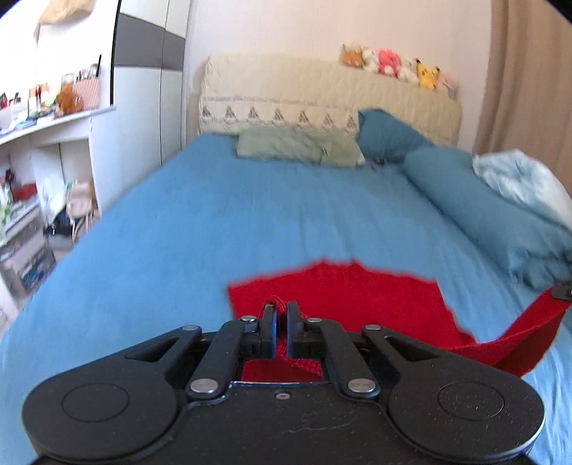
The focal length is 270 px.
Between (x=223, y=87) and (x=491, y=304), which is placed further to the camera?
(x=223, y=87)

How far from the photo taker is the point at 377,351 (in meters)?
0.080

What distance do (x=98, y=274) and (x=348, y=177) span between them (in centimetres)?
99.7

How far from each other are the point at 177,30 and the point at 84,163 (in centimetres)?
109.6

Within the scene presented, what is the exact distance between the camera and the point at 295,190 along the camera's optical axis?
89.6cm

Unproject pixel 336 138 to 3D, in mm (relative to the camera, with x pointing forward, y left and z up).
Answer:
(1293, -273, 564)

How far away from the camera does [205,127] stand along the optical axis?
1.476 meters

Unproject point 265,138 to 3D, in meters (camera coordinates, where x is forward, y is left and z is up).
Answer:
(1.229, 0.098, 0.529)

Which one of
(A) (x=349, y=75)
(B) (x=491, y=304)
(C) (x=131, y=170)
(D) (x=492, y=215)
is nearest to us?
(B) (x=491, y=304)

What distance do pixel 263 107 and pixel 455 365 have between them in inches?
64.53

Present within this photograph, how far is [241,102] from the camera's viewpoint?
1423 millimetres

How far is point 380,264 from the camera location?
588 millimetres

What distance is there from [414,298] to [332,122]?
4.311 feet

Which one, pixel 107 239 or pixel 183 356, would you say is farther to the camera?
pixel 107 239

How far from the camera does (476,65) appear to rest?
1.149 metres

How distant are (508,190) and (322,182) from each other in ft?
2.329

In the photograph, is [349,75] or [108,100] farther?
[349,75]

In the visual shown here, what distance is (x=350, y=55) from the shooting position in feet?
4.381

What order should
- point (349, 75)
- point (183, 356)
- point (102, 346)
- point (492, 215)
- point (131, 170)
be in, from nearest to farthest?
1. point (183, 356)
2. point (102, 346)
3. point (492, 215)
4. point (131, 170)
5. point (349, 75)

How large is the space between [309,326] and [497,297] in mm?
666

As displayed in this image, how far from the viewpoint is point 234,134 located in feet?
4.890

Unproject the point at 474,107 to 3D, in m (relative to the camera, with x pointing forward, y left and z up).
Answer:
(1.292, -1.307, 0.955)

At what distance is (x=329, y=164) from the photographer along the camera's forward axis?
1.221 m
